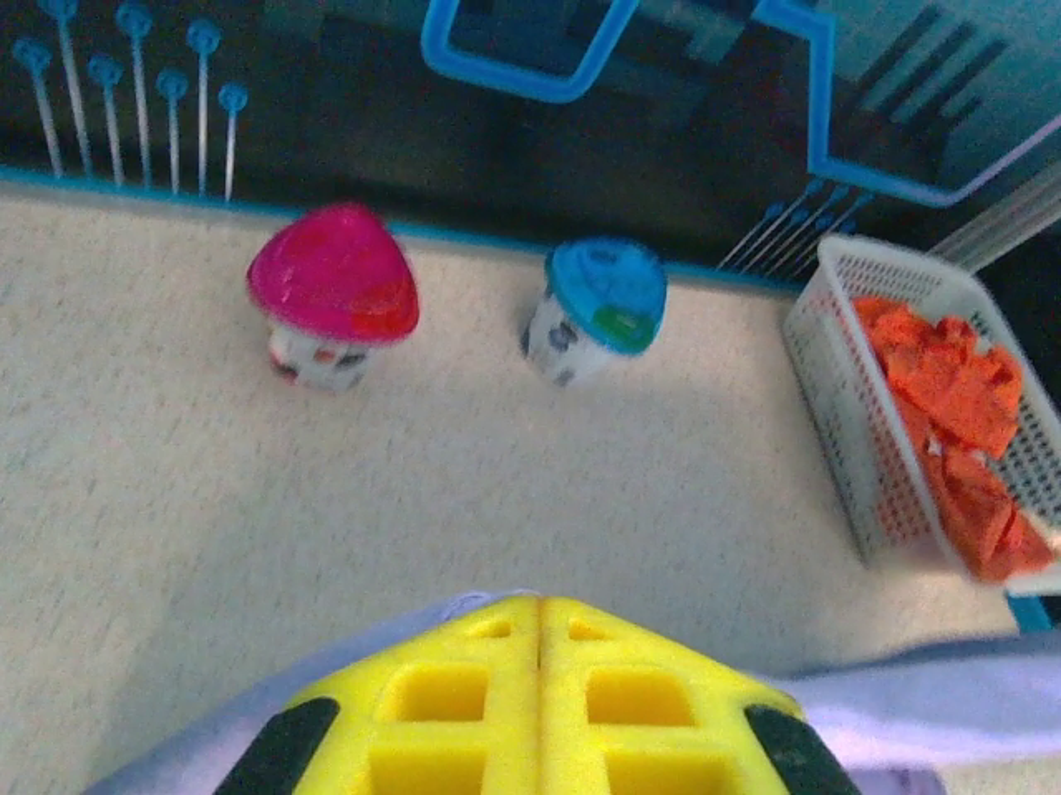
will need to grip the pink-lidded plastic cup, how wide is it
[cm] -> Best guess: 8.7 centimetres.
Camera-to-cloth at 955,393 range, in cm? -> The depth is 61.0 centimetres.
